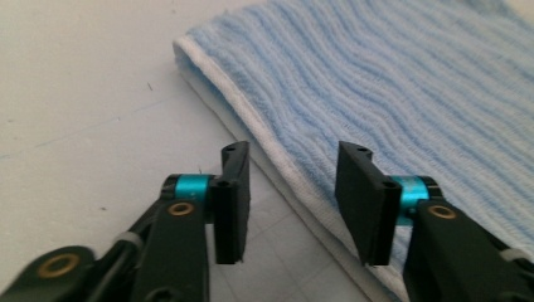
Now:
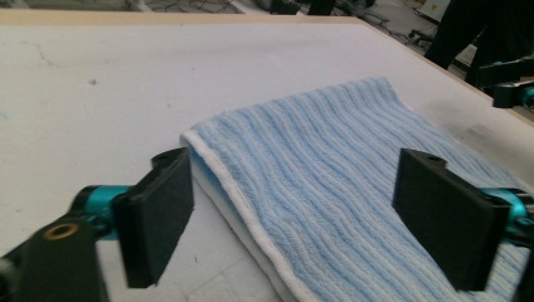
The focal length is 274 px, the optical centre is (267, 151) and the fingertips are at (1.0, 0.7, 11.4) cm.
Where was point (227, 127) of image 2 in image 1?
[229, 28]
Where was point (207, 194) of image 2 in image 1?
[209, 107]
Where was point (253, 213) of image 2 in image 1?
[267, 127]
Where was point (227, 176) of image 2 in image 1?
[231, 87]
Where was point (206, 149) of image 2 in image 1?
[204, 57]
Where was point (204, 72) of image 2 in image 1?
out of view
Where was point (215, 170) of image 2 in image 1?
[216, 81]
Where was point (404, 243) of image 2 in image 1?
[464, 155]
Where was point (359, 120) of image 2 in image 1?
[402, 14]
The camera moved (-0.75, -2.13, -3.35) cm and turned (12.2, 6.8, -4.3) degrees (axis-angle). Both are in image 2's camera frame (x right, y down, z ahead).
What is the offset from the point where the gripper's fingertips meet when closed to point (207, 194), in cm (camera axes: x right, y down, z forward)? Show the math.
Match in image 1: (209, 107)
Lens distortion: small
Without the rotation = (209, 107) rotated by (-12.2, -6.8, 4.3) degrees = (176, 160)
Disparity in y = 160 - 194 = -34 px
Pixels from centre = 160 - 151 = 9 px
Depth = (focal length * move down - pixels from centre * move ahead) / disparity = (274 * (-2.13) - 9 * (-3.35)) / (-34) = (-583.62 - (-30.15)) / (-34) = -553.47 / (-34) = 16.3 cm
Right of the camera = (x - centre x) * depth / focal length = (207 - 267) * 16.3 / 274 = -3.6 cm
Down from the camera = (y - centre y) * depth / focal length = (194 - 151) * 16.3 / 274 = 2.6 cm
Offset = (right, down, depth) - fingertips = (-3.6, 2.6, 16.3) - (1.0, 0.7, 11.4) = (-4.6, 1.9, 4.9) cm
Is that point where the fingertips would close? no
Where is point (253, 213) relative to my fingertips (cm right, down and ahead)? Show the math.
Match in image 1: (267, 127)
Lens distortion: small
Without the rotation = (267, 127) rotated by (-12.2, -6.8, 4.3) degrees = (234, 184)
Disparity in y = 184 - 213 = -29 px
Pixels from centre = 184 - 151 = 33 px
Depth = (focal length * move down - pixels from centre * move ahead) / disparity = (274 * (-2.13) - 33 * (-3.35)) / (-29) = (-583.62 - (-110.55)) / (-29) = -473.07 / (-29) = 16.3 cm
Right of the camera = (x - centre x) * depth / focal length = (253 - 267) * 16.3 / 274 = -0.8 cm
Down from the camera = (y - centre y) * depth / focal length = (213 - 151) * 16.3 / 274 = 3.7 cm
Offset = (right, down, depth) - fingertips = (-0.8, 3.7, 16.3) - (1.0, 0.7, 11.4) = (-1.8, 3.0, 4.9) cm
Is that point where the fingertips would close? no
